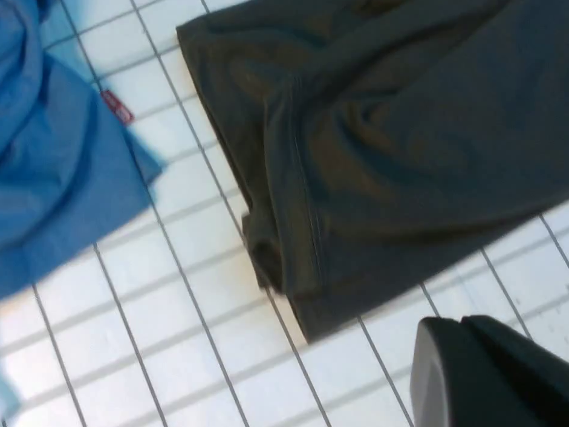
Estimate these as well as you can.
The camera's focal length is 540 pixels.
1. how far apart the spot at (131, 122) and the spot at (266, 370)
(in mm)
193
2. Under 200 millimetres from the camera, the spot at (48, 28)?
Nope.
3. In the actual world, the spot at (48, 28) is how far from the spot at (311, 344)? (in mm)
288
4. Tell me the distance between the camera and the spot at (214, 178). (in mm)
374
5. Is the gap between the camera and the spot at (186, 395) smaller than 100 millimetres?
Nope.
